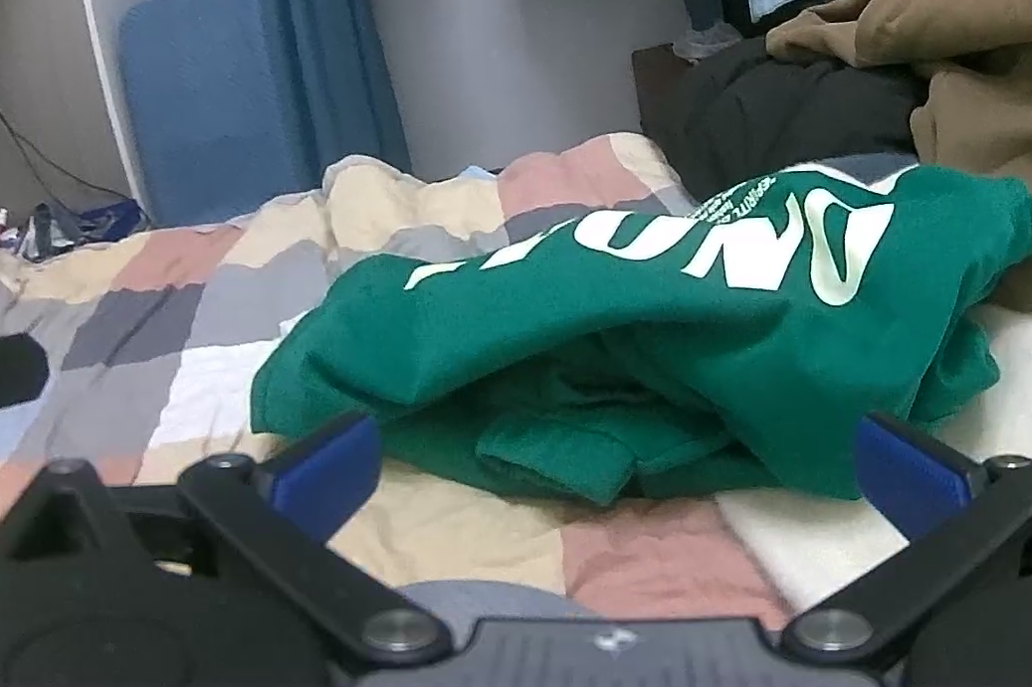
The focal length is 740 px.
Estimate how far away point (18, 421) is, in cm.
61.0
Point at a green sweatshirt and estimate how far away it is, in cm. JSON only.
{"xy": [654, 355], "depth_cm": 43.3}
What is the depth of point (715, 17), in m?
2.54
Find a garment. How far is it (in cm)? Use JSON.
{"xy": [1018, 50], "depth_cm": 59.2}
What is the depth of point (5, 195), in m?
1.37
